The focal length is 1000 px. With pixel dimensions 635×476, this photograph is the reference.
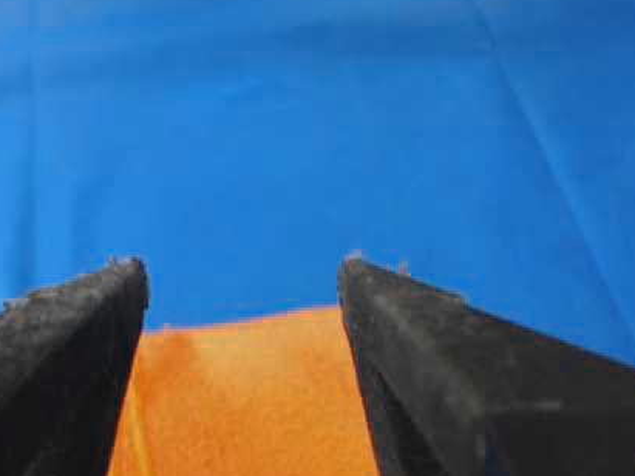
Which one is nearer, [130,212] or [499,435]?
[499,435]

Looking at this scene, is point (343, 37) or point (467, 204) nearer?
point (467, 204)

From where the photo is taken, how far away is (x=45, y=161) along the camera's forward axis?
0.55 meters

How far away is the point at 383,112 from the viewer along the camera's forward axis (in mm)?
568

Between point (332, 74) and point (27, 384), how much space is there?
0.51 meters

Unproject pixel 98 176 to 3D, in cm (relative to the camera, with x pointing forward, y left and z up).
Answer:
(53.8, 11.9, 3.3)

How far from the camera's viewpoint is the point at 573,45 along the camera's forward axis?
606mm

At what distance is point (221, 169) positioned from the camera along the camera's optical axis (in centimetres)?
53.9

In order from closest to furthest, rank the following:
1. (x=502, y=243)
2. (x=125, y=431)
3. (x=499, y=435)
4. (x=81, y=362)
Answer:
(x=499, y=435) → (x=81, y=362) → (x=125, y=431) → (x=502, y=243)

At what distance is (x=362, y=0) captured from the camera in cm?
64.3

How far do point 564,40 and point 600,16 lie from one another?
0.114ft

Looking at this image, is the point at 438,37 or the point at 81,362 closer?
the point at 81,362

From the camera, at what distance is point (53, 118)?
1.878 feet

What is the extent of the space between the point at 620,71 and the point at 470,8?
102 mm

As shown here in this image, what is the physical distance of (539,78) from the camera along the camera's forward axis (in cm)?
58.5

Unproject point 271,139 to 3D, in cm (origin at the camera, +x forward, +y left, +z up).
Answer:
(55.5, 2.6, 5.4)

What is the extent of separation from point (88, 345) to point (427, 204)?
0.41 metres

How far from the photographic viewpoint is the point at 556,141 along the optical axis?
549mm

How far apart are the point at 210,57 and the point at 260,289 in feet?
0.62

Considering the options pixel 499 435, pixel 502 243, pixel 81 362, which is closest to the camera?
pixel 499 435

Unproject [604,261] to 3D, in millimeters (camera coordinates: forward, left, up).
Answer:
(489, -137, -11)

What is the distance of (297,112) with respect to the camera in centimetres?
57.0

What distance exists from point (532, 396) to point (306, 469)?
32.5 cm
